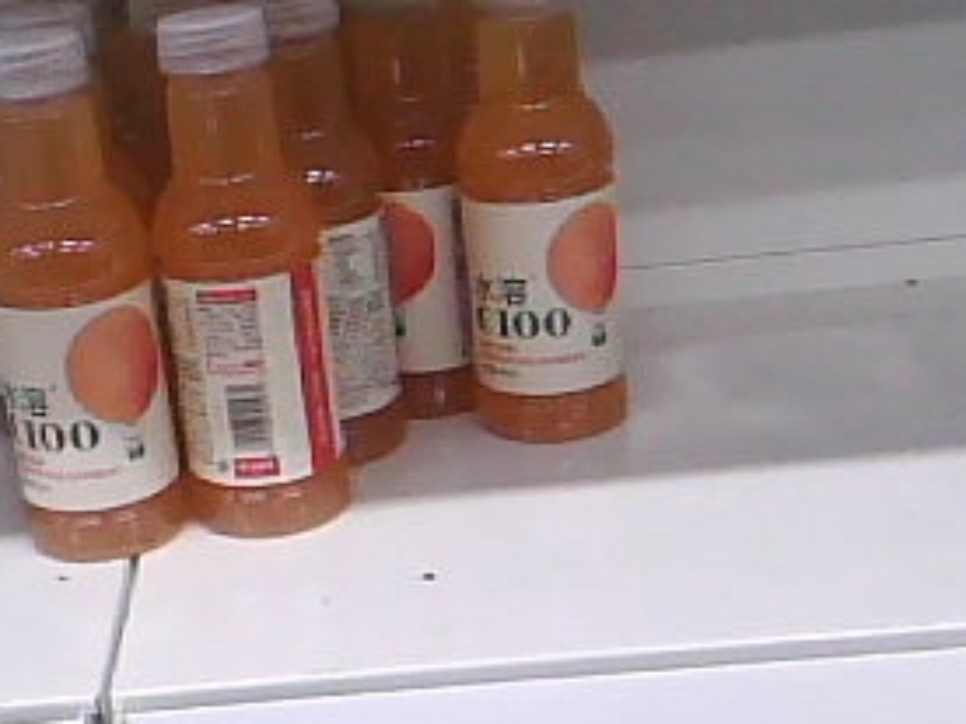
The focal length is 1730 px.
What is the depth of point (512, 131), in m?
0.688
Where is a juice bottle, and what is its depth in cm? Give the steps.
Pixel: (537, 138)
Edges: (465, 200), (615, 189)
Size in the image = sqrt((615 - 465)**2 + (200 - 189)**2) = 150 px
Actual size ~ 6.0 cm
Depth = focal length * actual size / size in the image = 1730 * 6.0 / 150 = 69.2 cm
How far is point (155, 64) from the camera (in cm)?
64.3
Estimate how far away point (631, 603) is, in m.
0.592
